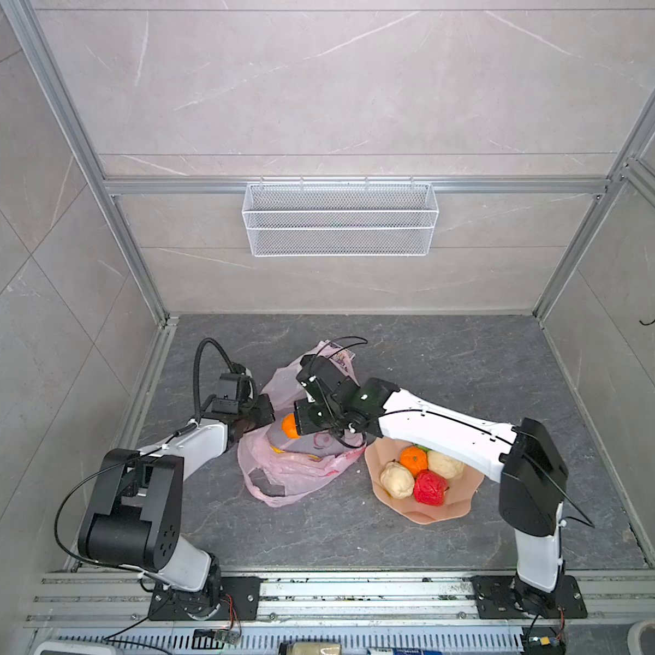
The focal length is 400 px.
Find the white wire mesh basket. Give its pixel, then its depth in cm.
(302, 209), 93.8 cm
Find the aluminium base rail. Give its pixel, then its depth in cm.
(653, 612), 74.6 cm
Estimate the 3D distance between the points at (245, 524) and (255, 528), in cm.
2.3
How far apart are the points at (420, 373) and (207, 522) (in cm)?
64.0
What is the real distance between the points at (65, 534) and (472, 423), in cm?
49.5
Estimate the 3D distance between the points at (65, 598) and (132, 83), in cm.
101.1
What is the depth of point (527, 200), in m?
0.986
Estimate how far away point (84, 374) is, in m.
0.886
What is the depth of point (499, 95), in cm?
81.1
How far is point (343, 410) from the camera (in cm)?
62.4
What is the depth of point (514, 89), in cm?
80.1
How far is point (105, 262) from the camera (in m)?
0.977
